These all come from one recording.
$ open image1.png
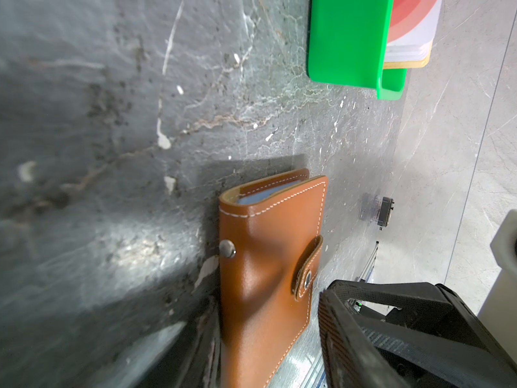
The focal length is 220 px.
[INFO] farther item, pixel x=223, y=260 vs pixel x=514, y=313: pixel x=514, y=313
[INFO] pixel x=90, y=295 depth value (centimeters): 6.0
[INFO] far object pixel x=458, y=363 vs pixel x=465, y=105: pixel x=465, y=105
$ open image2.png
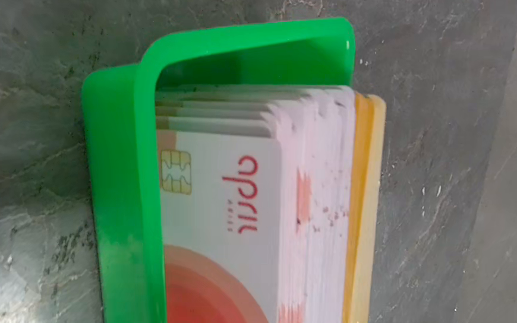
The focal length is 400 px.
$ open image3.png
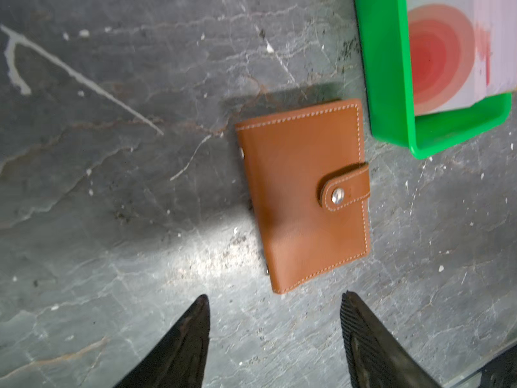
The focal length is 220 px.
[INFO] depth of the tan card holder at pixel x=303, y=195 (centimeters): 12.9
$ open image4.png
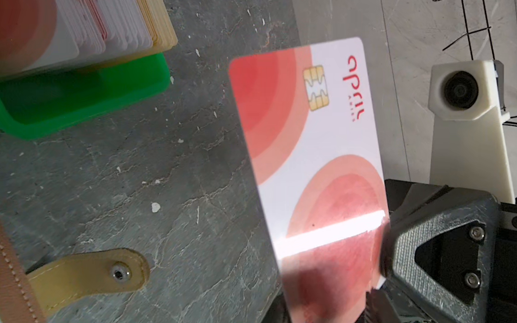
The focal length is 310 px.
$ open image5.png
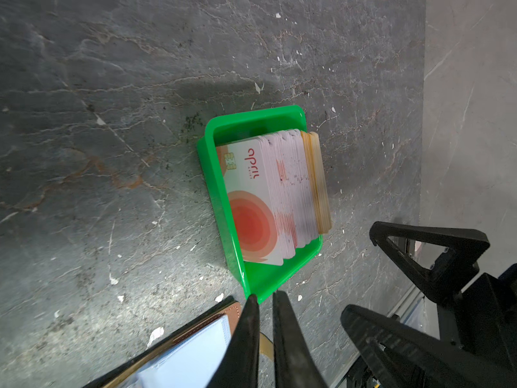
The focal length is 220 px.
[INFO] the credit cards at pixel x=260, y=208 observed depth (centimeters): 15.9
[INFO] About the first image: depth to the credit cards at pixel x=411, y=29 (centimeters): 9.5
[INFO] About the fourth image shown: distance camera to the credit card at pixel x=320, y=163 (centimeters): 8.9
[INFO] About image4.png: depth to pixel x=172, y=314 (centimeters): 24.6
